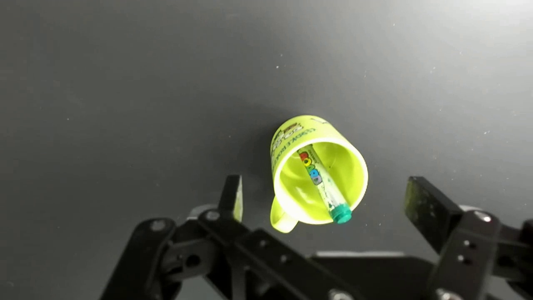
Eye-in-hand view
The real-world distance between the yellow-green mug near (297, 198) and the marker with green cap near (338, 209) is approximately 54 mm.
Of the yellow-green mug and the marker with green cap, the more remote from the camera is the yellow-green mug.
